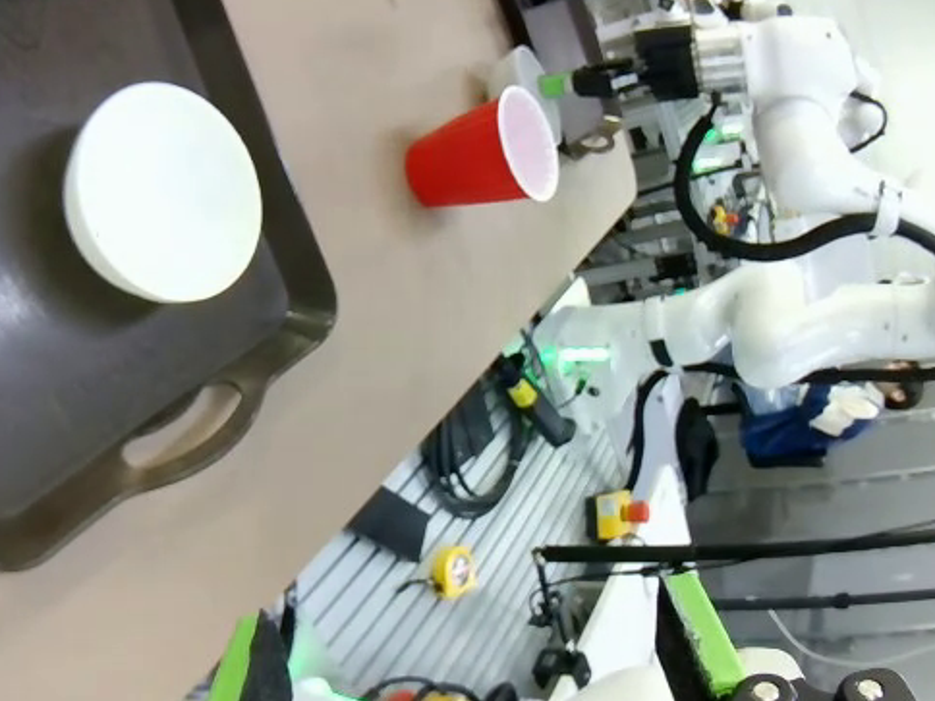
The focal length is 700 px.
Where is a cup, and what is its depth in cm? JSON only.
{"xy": [495, 155], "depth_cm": 53.5}
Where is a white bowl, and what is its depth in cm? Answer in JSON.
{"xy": [159, 186], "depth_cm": 32.0}
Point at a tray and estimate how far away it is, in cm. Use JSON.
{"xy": [18, 367], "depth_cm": 29.7}
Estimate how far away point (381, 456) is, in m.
0.52
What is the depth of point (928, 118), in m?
3.70
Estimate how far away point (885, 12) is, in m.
3.54
